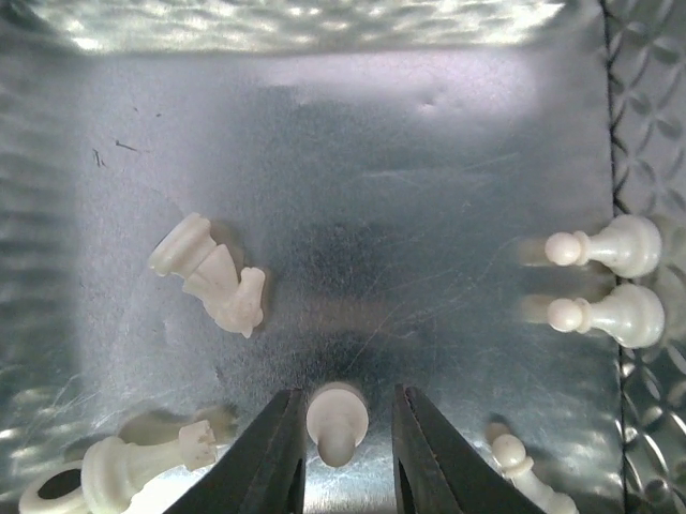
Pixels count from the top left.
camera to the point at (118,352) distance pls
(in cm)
11.2 cm
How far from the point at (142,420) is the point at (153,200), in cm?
5.9 cm
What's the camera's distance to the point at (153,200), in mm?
113 mm
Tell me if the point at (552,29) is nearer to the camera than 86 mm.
no
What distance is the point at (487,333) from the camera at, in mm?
114 mm
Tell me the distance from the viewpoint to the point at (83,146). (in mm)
113 mm
